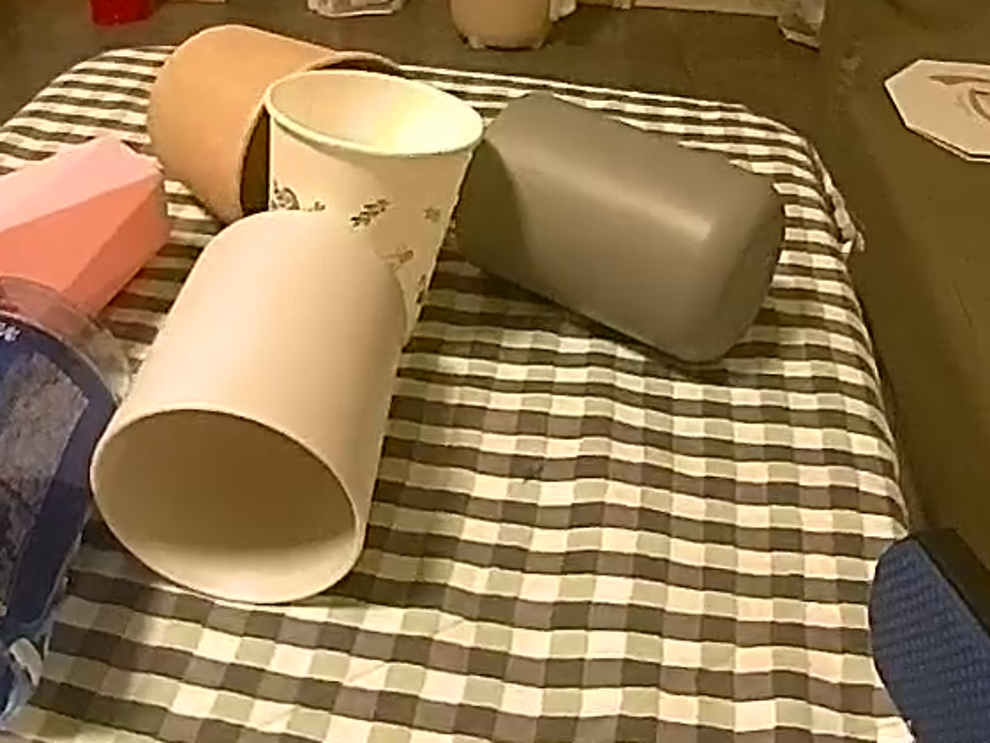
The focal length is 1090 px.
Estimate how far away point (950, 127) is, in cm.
99.6
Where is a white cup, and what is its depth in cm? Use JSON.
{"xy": [249, 405], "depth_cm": 25.1}
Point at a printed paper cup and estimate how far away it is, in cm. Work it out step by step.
Position in the image: (364, 166)
Endpoints: (271, 152), (451, 212)
Size in pixels = √((451 − 271)² + (212 − 152)²) = 190 px
True size ≈ 6.0 cm
Distance from the camera = focal length × true size ÷ size in pixels = 1090 × 6.0 ÷ 190 = 34.4 cm
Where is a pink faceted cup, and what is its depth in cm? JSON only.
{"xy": [37, 228], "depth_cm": 34.2}
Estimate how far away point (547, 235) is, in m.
0.375
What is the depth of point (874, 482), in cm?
32.1
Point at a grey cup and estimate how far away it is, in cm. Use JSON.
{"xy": [629, 246], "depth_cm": 35.8}
